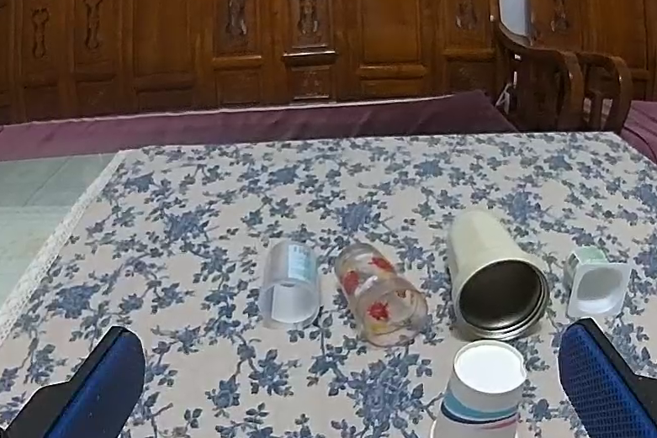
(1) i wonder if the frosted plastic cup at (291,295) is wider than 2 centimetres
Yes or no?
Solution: Yes.
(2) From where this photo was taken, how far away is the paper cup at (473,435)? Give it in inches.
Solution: Roughly 12.7 inches.
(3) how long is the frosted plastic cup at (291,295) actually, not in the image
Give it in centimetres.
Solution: I'd guess 9.1 centimetres.
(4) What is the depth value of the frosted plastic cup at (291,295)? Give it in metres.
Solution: 0.491 metres from the camera.
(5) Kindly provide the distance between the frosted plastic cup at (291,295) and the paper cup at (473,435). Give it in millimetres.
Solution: They're about 231 millimetres apart.
